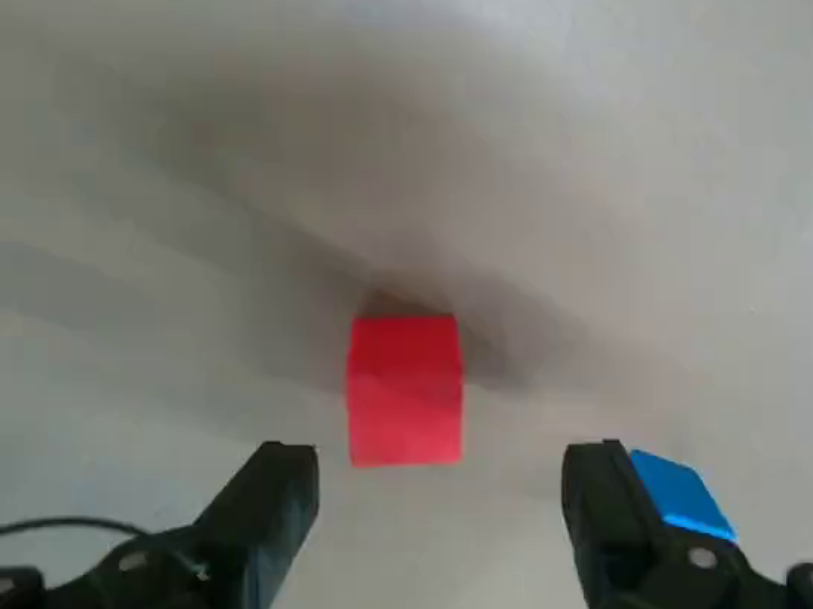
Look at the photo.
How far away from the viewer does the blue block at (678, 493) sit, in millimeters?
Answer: Somewhere near 228 millimeters.
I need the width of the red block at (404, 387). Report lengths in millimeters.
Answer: Around 34 millimeters, I'd say.
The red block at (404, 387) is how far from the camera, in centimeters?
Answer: Estimated at 16.8 centimeters.
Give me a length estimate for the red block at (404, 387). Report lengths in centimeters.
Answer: It comes to about 4.8 centimeters.
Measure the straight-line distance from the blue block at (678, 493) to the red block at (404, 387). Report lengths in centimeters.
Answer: Just about 12.9 centimeters.
